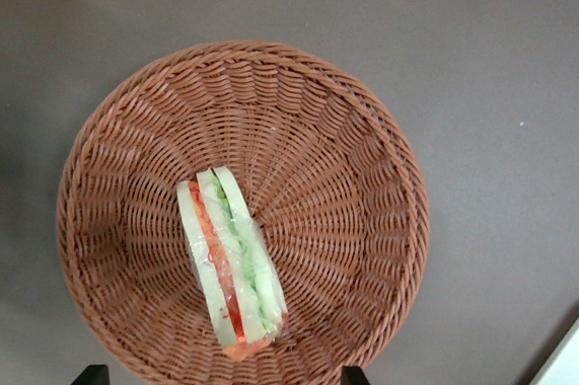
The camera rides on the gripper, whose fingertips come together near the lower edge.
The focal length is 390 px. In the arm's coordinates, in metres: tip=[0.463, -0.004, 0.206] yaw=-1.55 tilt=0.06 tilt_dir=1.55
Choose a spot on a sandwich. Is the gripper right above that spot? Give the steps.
Sandwich: at (231, 262)
Where the gripper would land: (245, 306)
Error right in the image ≈ -0.011 m
Error up in the image ≈ 0.023 m
Image right, in the arm's axes = (cos(yaw), sin(yaw)) = (cos(-1.55), sin(-1.55)) = (0.021, -1.000)
Image up, in the arm's axes = (-sin(yaw), cos(yaw)) = (1.000, 0.021)
Move = error right × image right + error up × image up = -0.011 × (0.021, -1.000) + 0.023 × (1.000, 0.021) = (0.023, 0.011) m
Goal = tip + move = (0.463, -0.004) + (0.023, 0.011) = (0.486, 0.007) m
Distance to move = √(0.023² + 0.011²) = 0.025 m
Lined up (within 0.02 m)? 0.025 ≥ 0.02, so no
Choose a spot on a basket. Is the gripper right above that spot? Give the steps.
Basket: at (357, 200)
Where the gripper would land: (245, 306)
Error right in the image ≈ 0.088 m
Error up in the image ≈ 0.062 m
Image right, in the arm's axes = (cos(yaw), sin(yaw)) = (cos(-1.55), sin(-1.55)) = (0.021, -1.000)
Image up, in the arm's axes = (-sin(yaw), cos(yaw)) = (1.000, 0.021)
Move = error right × image right + error up × image up = 0.088 × (0.021, -1.000) + 0.062 × (1.000, 0.021) = (0.064, -0.087) m
Goal = tip + move = (0.463, -0.004) + (0.064, -0.087) = (0.527, -0.091) m
Distance to move = √(0.064² + (-0.087)²) = 0.108 m
Lined up (within 0.02 m)? 0.108 ≥ 0.02, so no
